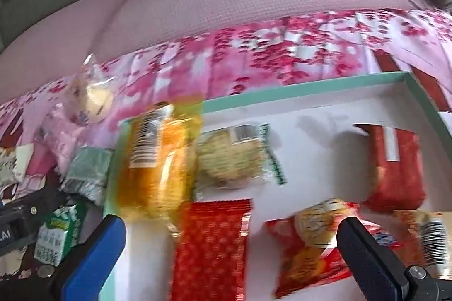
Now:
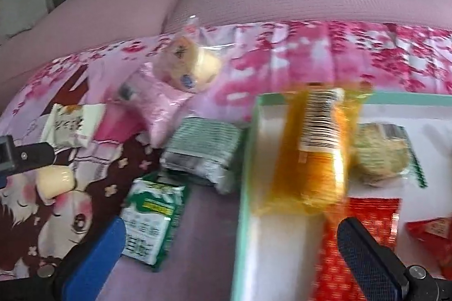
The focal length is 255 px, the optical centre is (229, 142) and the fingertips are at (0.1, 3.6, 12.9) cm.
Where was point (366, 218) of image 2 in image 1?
[212, 221]
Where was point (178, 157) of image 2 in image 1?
[71, 182]
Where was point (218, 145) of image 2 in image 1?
[95, 169]
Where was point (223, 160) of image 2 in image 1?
[98, 180]
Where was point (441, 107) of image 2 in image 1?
[324, 94]
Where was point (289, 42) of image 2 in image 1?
[176, 60]
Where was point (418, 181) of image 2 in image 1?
[276, 178]
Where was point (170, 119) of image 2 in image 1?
[71, 151]
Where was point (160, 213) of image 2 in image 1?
[61, 228]
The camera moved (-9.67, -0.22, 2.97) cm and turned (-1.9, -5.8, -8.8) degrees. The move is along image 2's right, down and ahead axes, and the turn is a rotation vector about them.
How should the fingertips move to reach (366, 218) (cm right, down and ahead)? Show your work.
In image 1: (212, 221)
Lens distortion: too large to triangulate
Estimated depth ~ 15.1 cm
Right of the camera ~ 9.3 cm
Down from the camera ~ 5.2 cm
From the fingertips = (right, down, depth) - fingertips = (9.3, 5.2, 15.1) - (0.1, 3.6, 12.9) = (9.2, 1.6, 2.2) cm
Is that point where the fingertips would close? no
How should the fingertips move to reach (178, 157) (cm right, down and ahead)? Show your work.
In image 1: (71, 182)
Lens distortion: too large to triangulate
Estimated depth ~ 20.1 cm
Right of the camera = (x - centre x) * depth / focal length = (178 - 229) * 20.1 / 255 = -4.0 cm
Down from the camera = (y - centre y) * depth / focal length = (157 - 142) * 20.1 / 255 = 1.2 cm
From the fingertips = (right, down, depth) - fingertips = (-4.0, 1.2, 20.1) - (0.1, 3.6, 12.9) = (-4.1, -2.4, 7.2) cm
Is that point where the fingertips would close? no
